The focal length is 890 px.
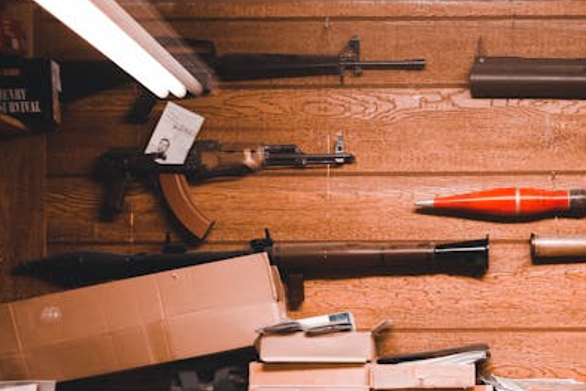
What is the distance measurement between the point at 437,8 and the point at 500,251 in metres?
0.93

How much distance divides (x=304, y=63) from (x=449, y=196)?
720 mm

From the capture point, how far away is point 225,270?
120 inches

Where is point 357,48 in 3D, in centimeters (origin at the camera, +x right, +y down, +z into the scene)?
(24, -54, 328)

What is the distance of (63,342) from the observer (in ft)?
10.3

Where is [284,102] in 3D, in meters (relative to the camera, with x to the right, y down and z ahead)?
(-0.03, -0.35, 3.33)

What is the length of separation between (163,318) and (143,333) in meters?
0.08

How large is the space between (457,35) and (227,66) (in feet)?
2.83

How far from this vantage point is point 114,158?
10.9ft

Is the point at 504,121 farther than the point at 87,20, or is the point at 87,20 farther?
the point at 504,121

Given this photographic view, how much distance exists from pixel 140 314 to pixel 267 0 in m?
1.22

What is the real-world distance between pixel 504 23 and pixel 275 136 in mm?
956

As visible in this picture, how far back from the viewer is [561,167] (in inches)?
125

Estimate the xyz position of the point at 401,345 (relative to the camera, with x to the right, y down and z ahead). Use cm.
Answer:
(39, 54, 321)

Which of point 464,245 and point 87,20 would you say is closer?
point 87,20

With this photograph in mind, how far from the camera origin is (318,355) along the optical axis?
9.47 ft

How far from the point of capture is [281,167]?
3.30 m

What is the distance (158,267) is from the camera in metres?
3.18

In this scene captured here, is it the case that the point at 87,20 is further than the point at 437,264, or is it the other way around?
the point at 437,264

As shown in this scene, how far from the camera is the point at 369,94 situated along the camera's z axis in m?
3.29

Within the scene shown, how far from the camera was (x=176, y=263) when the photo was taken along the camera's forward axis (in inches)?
125
